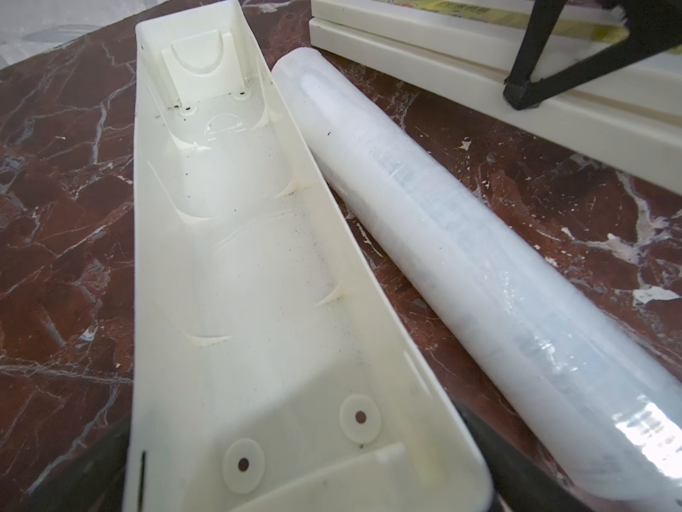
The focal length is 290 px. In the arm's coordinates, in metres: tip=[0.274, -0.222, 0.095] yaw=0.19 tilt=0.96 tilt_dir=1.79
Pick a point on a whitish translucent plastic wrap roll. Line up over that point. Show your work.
Whitish translucent plastic wrap roll: at (611, 413)
Spot straight below the gripper: (304, 417)
Offset right in the image ~ 0.126 m
Offset up in the image ~ 0.001 m
Image right, in the arm's axes = (cos(yaw), sin(yaw)) = (cos(0.19), sin(0.19)) = (0.982, 0.189)
Image up, in the arm's axes = (-sin(yaw), cos(yaw)) = (-0.189, 0.982)
Move = offset right * image right + offset up * image up = 0.126 * (0.982, 0.189) + 0.001 * (-0.189, 0.982) = (0.124, 0.025) m
Goal = tip + move = (0.274, -0.222) + (0.124, 0.025) = (0.398, -0.197) m
Distance to move = sqrt(0.124**2 + 0.025**2) = 0.126 m
Lined up before the move (within 0.02 m)? 0.126 >= 0.02, so no
